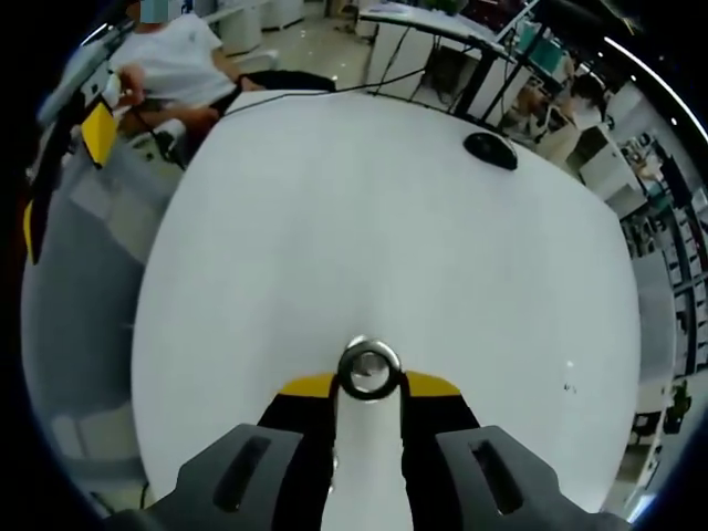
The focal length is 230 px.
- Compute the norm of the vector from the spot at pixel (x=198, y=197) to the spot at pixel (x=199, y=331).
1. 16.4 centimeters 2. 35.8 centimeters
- 1.
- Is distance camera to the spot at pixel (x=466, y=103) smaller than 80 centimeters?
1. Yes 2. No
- 1.
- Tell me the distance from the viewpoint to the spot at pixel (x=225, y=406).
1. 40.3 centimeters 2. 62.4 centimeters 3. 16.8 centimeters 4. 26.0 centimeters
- 3.
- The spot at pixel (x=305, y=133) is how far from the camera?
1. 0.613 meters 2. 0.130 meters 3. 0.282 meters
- 3.
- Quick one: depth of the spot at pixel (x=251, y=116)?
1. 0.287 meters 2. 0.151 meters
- 1.
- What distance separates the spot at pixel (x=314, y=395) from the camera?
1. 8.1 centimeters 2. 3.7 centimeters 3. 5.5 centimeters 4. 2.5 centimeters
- 1.
